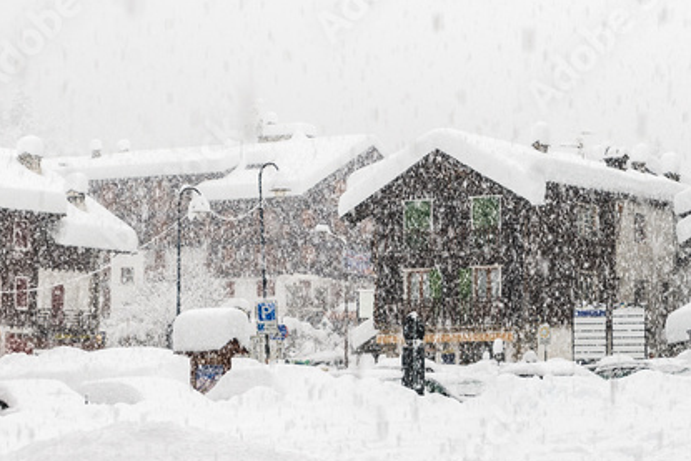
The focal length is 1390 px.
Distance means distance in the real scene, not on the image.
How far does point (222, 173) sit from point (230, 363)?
38.5 meters

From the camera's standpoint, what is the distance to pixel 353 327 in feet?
198

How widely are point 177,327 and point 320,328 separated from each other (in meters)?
33.9

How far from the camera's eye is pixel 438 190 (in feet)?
156

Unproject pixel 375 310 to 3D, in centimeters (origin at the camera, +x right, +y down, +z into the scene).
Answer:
(108, 285, 4972)

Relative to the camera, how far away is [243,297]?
206 ft

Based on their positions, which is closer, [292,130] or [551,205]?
[551,205]

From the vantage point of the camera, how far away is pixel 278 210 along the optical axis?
60.2 meters

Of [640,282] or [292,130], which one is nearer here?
[640,282]

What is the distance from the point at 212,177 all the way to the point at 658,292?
22.3 metres

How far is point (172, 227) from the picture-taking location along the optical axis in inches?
2534

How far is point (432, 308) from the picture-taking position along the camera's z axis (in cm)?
4829

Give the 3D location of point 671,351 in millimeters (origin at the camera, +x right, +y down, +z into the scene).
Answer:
(11437, 4263, 47889)

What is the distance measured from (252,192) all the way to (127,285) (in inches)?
341

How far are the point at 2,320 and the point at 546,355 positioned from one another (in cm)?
2216

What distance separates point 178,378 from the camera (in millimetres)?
26947

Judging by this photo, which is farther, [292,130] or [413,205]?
[292,130]

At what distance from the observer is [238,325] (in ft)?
84.5

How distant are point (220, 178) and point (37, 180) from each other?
30.4 ft

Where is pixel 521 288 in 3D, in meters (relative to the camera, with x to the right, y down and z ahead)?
(5.96, 1.97, 46.71)

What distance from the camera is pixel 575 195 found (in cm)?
4784
